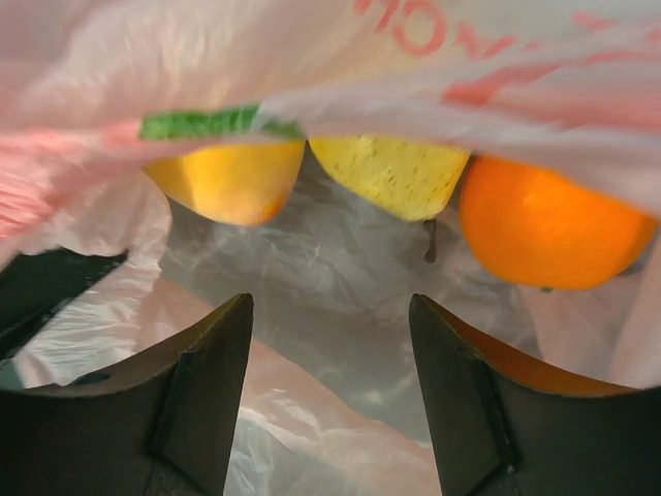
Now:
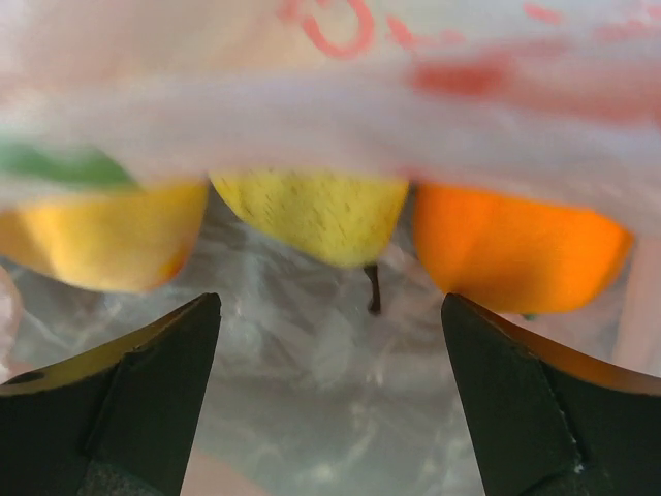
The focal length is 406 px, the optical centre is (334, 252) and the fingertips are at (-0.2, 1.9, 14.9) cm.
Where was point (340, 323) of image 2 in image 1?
[400, 272]
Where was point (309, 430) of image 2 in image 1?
[365, 359]
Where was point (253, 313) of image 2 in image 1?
[329, 256]
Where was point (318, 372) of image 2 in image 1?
[378, 312]
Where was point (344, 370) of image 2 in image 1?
[400, 313]
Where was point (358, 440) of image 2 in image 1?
[407, 375]
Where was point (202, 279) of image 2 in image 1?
[291, 223]
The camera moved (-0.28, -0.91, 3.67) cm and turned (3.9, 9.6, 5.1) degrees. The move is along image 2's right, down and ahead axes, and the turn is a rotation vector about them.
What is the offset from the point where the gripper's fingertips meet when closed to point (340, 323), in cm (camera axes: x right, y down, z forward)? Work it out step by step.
Same point in image 1: (400, 272)
Lens distortion: small
With the camera's turn undone = (400, 272) rotated by (-3.9, -9.6, -5.1) degrees = (334, 297)
Shift in y = 297 - 323 = -26 px
Pixels from centre = 297 - 252 = 45 px
Depth = (focal length · move down - pixels from centre · move ahead) / shift = (406 · (-0.91) - 45 · 3.67) / (-26) = (-369.46 - 165.15) / (-26) = -534.61 / (-26) = 20.6 cm
Right of the camera = (x - centre x) · depth / focal length = (340 - 334) · 20.6 / 406 = 0.3 cm
Down from the camera = (y - centre y) · depth / focal length = (323 - 252) · 20.6 / 406 = 3.6 cm
From the fingertips = (right, down, depth) - fingertips = (0.3, 3.6, 20.6) - (-0.2, 1.9, 14.9) = (0.5, 1.7, 5.7) cm
Would the fingertips close on that exact spot? no
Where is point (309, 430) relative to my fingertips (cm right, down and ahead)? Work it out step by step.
Same point in image 1: (365, 359)
Lens distortion: small
With the camera's turn undone = (365, 359) rotated by (-3.9, -9.6, -5.1) degrees = (308, 389)
Shift in y = 389 - 430 = -41 px
Pixels from centre = 389 - 252 = 137 px
Depth = (focal length · move down - pixels from centre · move ahead) / shift = (406 · (-0.91) - 137 · 3.67) / (-41) = (-369.46 - 502.79) / (-41) = -872.25 / (-41) = 21.3 cm
Right of the camera = (x - centre x) · depth / focal length = (309 - 334) · 21.3 / 406 = -1.3 cm
Down from the camera = (y - centre y) · depth / focal length = (430 - 252) · 21.3 / 406 = 9.3 cm
From the fingertips = (right, down, depth) - fingertips = (-1.3, 9.3, 21.3) - (-0.2, 1.9, 14.9) = (-1.1, 7.4, 6.4) cm
Would the fingertips close on that exact spot? no
